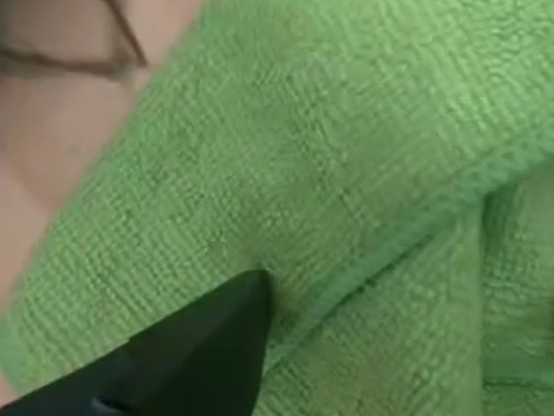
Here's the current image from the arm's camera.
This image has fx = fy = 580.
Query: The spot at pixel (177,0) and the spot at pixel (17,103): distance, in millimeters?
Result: 42 mm
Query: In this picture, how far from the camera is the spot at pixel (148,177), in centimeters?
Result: 12.3 cm
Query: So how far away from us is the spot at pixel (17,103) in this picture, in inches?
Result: 5.5 in
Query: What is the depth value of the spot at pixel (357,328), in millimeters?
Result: 104 mm
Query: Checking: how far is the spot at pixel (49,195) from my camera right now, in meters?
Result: 0.136 m
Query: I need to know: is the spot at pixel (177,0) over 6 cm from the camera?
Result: Yes
